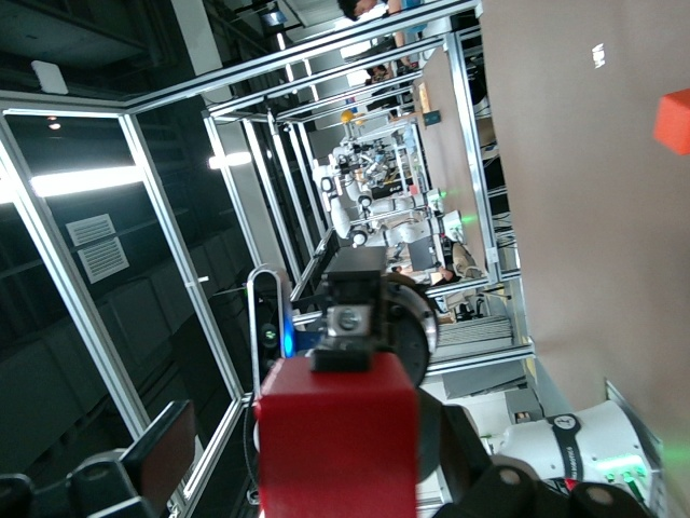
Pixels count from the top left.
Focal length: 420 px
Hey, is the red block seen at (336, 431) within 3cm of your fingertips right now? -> Nope.
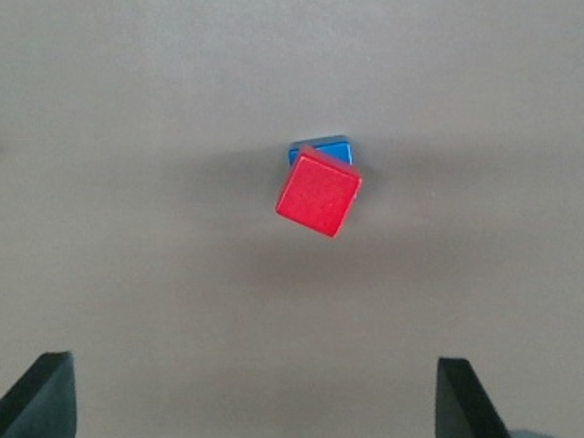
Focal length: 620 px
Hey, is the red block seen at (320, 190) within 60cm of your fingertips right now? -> Yep.
